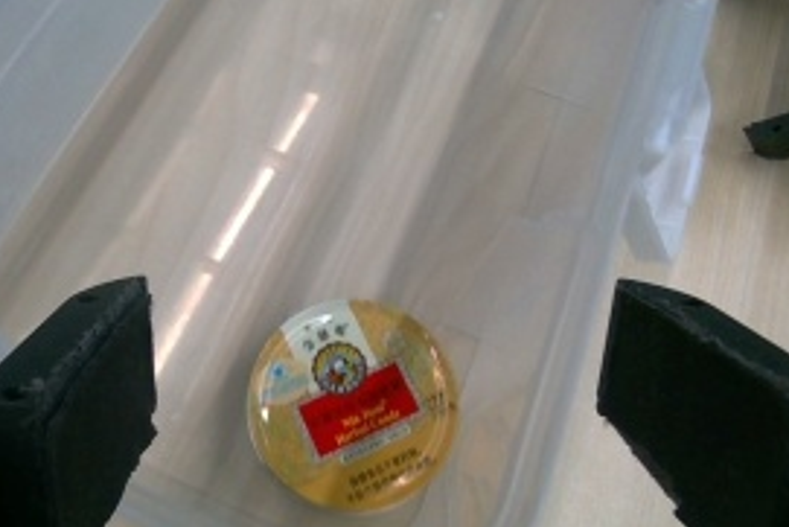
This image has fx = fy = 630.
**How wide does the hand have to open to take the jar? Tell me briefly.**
Just about 6.7 cm.

